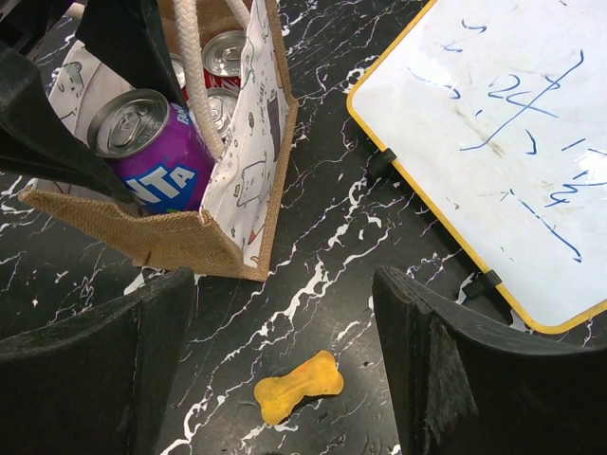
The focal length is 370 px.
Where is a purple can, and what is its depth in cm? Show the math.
Pixel: (146, 136)
Edges: (123, 181), (192, 121)
Span in pixels = √((192 − 123)² + (181 − 121)²) = 91 px
Real span ≈ 5.5 cm
Distance = focal length × real span ÷ span in pixels = 370 × 5.5 ÷ 91 = 22.4 cm
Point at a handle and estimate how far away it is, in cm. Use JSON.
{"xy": [186, 18], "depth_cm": 18.2}
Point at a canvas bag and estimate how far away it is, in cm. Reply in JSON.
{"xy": [224, 239], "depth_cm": 25.9}
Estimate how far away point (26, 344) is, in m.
0.073
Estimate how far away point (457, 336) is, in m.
0.078
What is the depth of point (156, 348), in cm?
11.2
